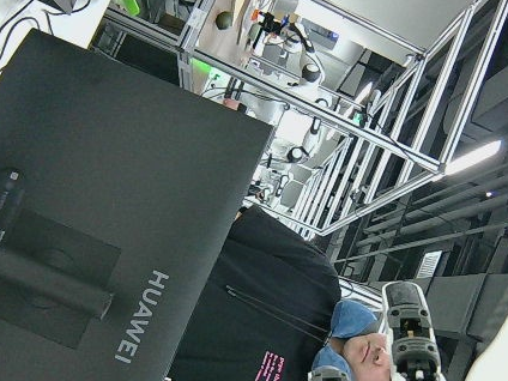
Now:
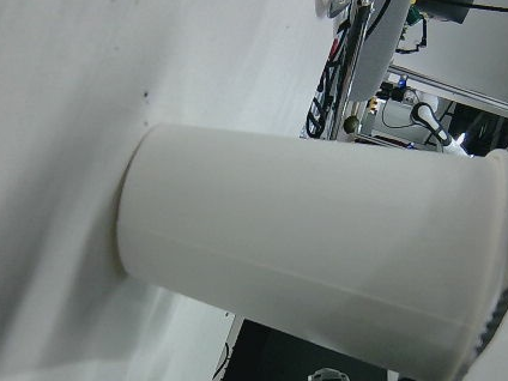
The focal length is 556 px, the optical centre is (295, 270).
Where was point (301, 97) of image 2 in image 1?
out of view
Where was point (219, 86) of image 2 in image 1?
out of view
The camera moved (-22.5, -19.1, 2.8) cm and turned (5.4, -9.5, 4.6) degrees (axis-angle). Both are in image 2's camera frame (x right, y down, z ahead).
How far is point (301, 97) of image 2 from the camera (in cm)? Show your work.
Match in image 1: out of view, so can't triangulate
Depth by eye ≈ 46.3 cm
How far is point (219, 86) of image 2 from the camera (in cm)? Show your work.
Match in image 1: out of view, so can't triangulate
Depth by eye ≈ 23.4 cm
